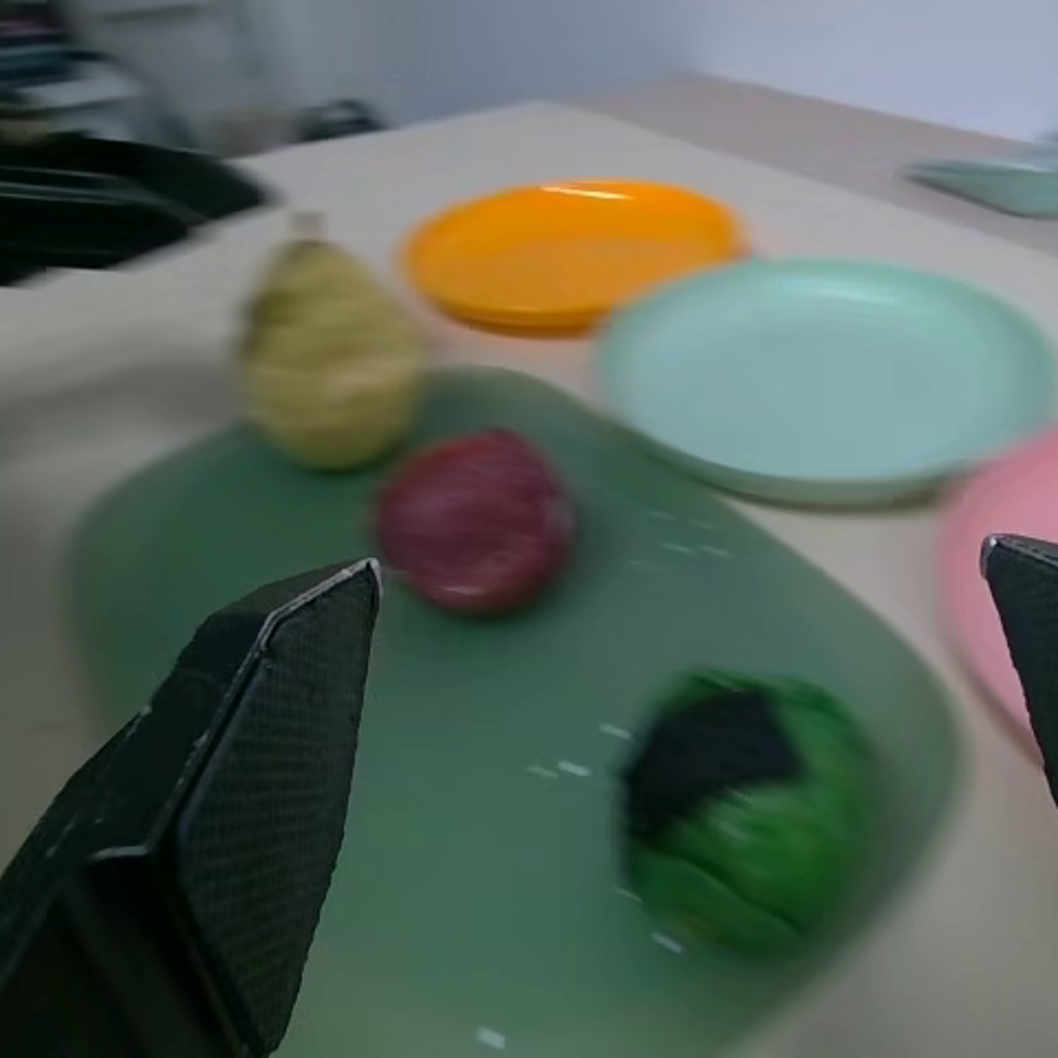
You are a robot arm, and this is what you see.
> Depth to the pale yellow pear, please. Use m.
About 0.315 metres from the camera.
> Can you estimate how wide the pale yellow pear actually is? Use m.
It's about 0.073 metres across.
